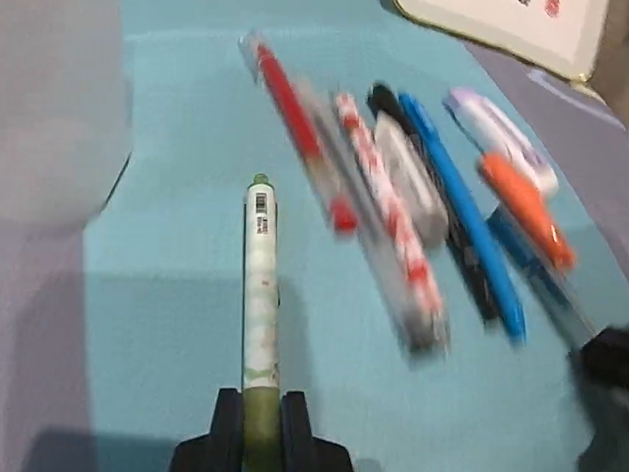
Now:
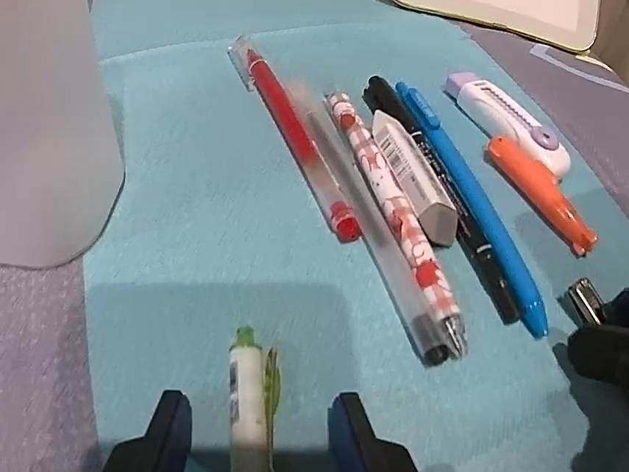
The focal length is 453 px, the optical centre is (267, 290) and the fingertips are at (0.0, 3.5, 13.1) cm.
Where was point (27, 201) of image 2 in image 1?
[40, 168]
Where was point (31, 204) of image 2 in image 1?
[43, 171]
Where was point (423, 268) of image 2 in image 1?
[414, 270]
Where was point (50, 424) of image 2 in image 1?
[41, 392]
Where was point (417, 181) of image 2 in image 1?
[414, 187]
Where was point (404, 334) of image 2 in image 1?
[392, 331]
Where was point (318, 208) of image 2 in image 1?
[317, 203]
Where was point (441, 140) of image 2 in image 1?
[437, 150]
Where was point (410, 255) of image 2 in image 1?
[402, 256]
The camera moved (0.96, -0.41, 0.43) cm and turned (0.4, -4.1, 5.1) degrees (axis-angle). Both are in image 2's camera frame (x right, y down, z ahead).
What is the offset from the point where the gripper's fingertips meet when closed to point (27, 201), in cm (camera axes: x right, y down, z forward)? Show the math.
Same point in image 1: (40, 168)
Lens distortion: large, but it mostly cancels out here
Without the rotation = (40, 168) rotated by (-0.4, 4.1, -5.1) degrees = (70, 194)
Shift in x = 70 - 27 = 43 px
Pixels from centre = 70 - 267 = -197 px
Depth = (focal length * move right - pixels from centre * move ahead) / shift = (453 * 0.96 - (-197) * 0.43) / 43 = (434.88 - (-84.71)) / 43 = 519.59 / 43 = 12.1 cm
Right of the camera: about -7.3 cm
Down from the camera: about -2.7 cm
From the fingertips = (right, down, depth) - fingertips = (-7.3, -2.7, 12.1) - (0.0, 3.5, 13.1) = (-7.3, -6.2, -1.0) cm
Between the fingers? no
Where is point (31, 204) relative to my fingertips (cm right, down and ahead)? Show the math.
Same point in image 1: (43, 171)
Lens distortion: large, but it mostly cancels out here
Without the rotation = (43, 171) rotated by (-0.4, 4.1, -5.1) degrees = (73, 196)
Shift in x = 73 - 31 = 42 px
Pixels from centre = 73 - 267 = -194 px
Depth = (focal length * move right - pixels from centre * move ahead) / shift = (453 * 0.96 - (-194) * 0.43) / 42 = (434.88 - (-83.42)) / 42 = 518.3 / 42 = 12.3 cm
Right of the camera: about -7.2 cm
Down from the camera: about -2.6 cm
From the fingertips = (right, down, depth) - fingertips = (-7.2, -2.6, 12.3) - (0.0, 3.5, 13.1) = (-7.2, -6.1, -0.8) cm
Between the fingers? no
